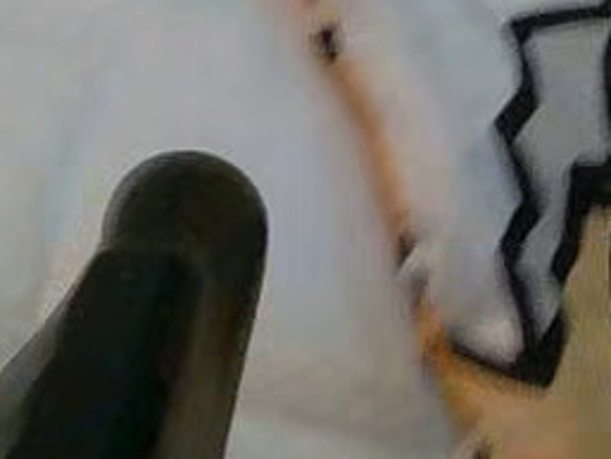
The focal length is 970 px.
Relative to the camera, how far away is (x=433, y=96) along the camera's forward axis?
212mm

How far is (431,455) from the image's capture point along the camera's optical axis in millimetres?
209

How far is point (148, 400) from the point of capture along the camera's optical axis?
66 millimetres

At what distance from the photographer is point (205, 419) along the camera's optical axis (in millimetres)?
77

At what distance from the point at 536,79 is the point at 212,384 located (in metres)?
0.157

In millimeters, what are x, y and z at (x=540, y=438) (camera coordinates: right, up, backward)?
(48, -43, -200)

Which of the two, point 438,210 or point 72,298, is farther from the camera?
point 438,210

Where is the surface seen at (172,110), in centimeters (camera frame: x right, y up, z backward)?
(-3.1, 2.8, -23.1)

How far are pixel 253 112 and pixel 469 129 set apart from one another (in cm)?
5.3

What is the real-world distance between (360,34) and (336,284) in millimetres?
57

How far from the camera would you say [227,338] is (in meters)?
0.086

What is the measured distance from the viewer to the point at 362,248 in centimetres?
21.5

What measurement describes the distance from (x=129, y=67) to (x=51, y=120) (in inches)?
0.93

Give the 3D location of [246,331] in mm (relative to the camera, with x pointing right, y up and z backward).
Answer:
(-6, -10, -102)

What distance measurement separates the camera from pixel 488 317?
0.201 meters

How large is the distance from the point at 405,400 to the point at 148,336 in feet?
0.480

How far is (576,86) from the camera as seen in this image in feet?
0.720

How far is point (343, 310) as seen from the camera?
0.694 ft

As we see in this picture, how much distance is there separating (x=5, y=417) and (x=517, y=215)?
0.509 feet

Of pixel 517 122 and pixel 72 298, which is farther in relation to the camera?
pixel 517 122
